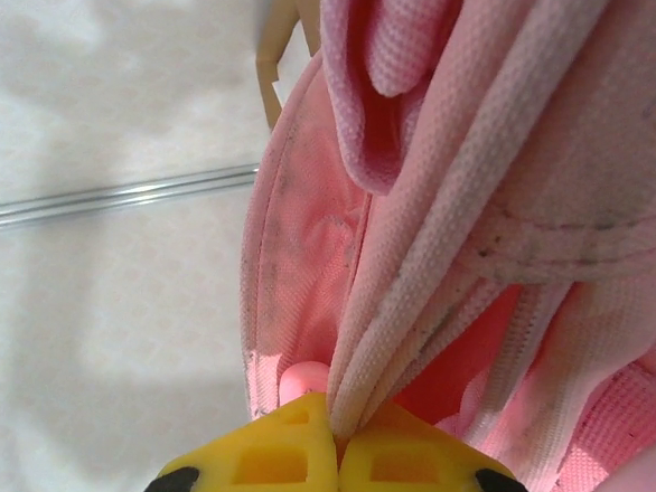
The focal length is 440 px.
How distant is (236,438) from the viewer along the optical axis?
7.2 centimetres

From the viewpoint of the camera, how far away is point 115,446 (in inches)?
27.43

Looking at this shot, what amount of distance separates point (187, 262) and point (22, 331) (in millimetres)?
279

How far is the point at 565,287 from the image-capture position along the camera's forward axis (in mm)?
80

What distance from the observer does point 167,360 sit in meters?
0.758

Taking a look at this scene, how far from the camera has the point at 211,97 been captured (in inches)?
25.40

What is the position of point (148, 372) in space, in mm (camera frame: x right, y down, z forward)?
(-304, 215, 744)

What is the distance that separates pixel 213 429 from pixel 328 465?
0.758 meters

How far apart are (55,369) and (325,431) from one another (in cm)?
79.1

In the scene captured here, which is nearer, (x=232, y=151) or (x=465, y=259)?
(x=465, y=259)

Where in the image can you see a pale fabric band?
(427, 294)

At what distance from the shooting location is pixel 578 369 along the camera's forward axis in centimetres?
8.9

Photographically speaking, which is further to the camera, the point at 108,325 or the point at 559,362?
the point at 108,325

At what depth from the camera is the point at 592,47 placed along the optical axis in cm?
6.0

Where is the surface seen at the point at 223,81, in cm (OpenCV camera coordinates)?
(-14.6, -23.0, 61.8)

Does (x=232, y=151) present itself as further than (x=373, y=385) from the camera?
Yes

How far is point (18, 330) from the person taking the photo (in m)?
0.716

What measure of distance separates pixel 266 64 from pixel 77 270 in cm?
48.5
